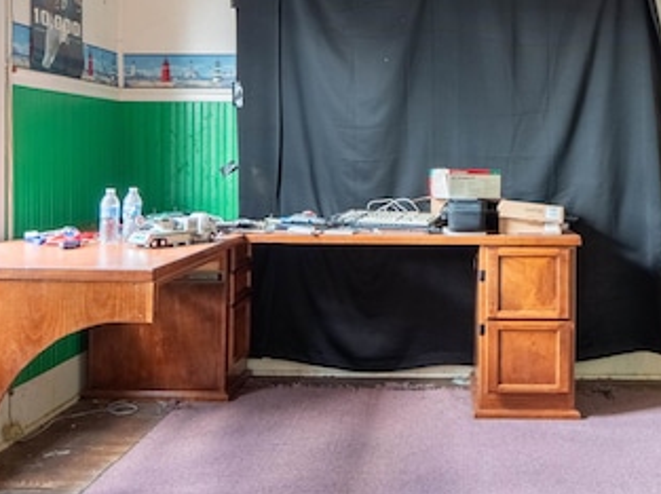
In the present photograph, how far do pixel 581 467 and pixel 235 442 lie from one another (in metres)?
1.41

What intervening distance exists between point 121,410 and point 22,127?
1.34 meters

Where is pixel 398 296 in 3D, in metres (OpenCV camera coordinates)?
(0.37, 0.27, 4.55)

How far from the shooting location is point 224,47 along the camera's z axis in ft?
15.5

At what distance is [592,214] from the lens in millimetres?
4370

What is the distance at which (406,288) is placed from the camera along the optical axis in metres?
4.54

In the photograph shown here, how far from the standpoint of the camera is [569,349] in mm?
3701

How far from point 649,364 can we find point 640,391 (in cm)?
28

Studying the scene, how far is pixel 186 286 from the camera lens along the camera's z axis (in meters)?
4.23

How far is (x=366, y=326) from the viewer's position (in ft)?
15.0

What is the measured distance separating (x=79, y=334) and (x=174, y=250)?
133 centimetres

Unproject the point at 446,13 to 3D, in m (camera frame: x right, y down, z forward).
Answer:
(0.62, -1.23, 4.47)

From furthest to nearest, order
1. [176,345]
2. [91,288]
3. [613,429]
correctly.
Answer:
[176,345] > [613,429] > [91,288]

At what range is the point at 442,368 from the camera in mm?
4578

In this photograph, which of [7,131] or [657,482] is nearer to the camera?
[657,482]

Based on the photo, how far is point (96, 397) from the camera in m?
4.31

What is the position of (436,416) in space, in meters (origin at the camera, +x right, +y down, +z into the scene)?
(0.49, 0.78, 3.86)

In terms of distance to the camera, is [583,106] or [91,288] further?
[583,106]

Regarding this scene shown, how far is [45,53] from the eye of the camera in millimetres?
4009

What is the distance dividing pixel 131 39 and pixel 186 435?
7.49 ft

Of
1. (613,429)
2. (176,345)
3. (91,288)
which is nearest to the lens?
(91,288)

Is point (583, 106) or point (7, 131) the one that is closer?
point (7, 131)

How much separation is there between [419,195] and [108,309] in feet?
7.19
